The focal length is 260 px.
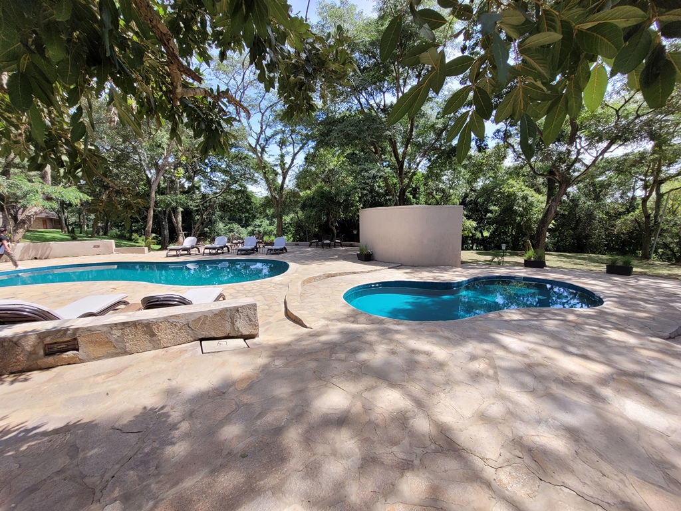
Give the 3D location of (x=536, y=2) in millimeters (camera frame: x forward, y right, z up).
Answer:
(1036, 790, 1018)

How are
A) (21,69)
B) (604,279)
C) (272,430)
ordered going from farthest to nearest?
(604,279), (272,430), (21,69)

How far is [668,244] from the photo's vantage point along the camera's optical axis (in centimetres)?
1527

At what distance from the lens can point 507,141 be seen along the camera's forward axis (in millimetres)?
12797

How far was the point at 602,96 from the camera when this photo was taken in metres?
1.30

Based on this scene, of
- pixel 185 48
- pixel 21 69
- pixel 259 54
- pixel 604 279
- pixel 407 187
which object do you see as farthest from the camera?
pixel 407 187

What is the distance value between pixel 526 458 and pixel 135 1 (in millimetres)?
3646

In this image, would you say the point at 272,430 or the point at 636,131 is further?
the point at 636,131

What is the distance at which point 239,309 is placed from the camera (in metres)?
3.28

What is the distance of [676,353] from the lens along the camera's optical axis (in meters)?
3.00

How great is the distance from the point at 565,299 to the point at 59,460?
1036 centimetres

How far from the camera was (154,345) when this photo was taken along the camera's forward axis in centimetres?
291

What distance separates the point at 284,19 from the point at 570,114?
57.5 inches

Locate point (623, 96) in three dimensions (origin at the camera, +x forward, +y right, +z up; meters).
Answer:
(10.20, 11.23, 6.32)

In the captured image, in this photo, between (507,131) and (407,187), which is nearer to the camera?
(507,131)

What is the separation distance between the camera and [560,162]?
35.8 ft

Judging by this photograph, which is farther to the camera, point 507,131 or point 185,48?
point 507,131

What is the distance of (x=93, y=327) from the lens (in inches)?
104

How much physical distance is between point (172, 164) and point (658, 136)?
2411cm

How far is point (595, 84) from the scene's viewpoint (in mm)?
1301

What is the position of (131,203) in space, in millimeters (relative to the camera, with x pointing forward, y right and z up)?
(2309, -1880, 469)

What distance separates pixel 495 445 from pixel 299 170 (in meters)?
17.1

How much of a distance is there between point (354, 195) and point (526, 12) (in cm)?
1442
